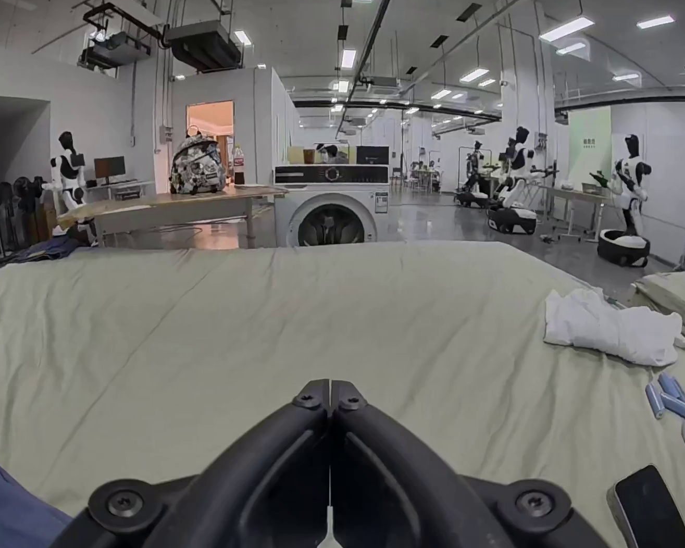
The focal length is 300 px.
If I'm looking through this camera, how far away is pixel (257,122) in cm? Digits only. 562
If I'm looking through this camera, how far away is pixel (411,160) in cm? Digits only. 726
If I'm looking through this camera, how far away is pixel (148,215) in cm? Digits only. 97
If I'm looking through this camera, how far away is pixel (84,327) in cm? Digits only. 43
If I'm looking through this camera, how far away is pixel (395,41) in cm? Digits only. 632
